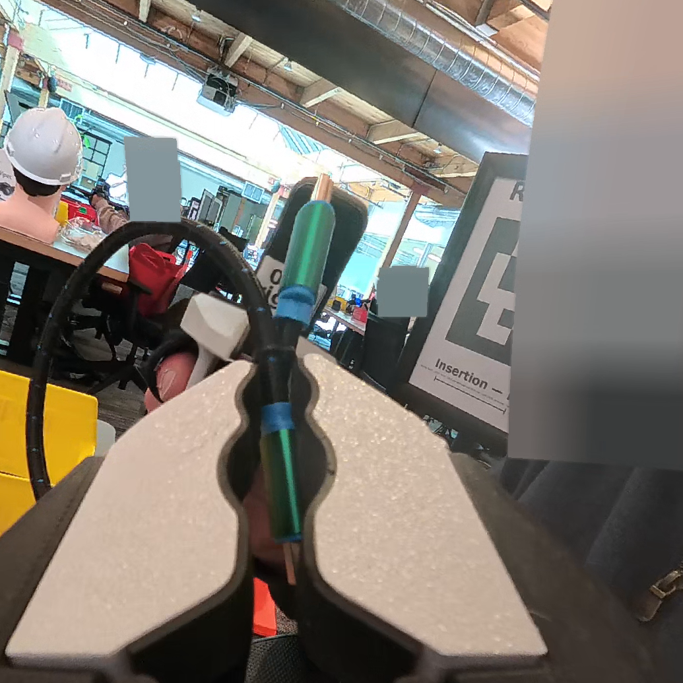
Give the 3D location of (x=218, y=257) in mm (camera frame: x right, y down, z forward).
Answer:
(-35, -21, 146)

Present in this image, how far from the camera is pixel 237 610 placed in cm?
6.5

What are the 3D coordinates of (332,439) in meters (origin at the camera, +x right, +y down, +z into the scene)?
(-0.002, 0.019, 0.096)

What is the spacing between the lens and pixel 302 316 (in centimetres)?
14.7

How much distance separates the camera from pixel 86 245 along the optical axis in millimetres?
1867

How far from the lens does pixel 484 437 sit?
2.046 feet

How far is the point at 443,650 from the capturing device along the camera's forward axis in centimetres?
6.1

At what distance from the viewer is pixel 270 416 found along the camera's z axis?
0.129m

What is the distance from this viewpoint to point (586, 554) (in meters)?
0.312

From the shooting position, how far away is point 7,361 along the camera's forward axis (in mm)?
2605

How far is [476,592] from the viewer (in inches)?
2.70
